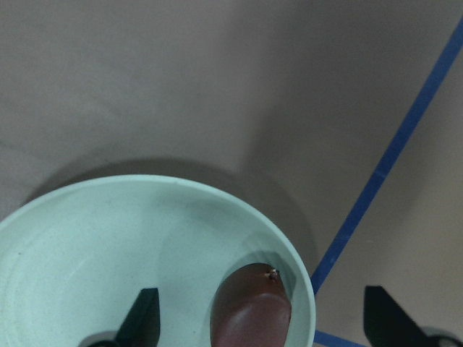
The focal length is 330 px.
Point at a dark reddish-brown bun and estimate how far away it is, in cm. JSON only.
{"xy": [251, 311], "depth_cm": 17.7}
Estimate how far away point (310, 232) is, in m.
0.212
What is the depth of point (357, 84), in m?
0.190
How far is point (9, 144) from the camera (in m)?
0.172
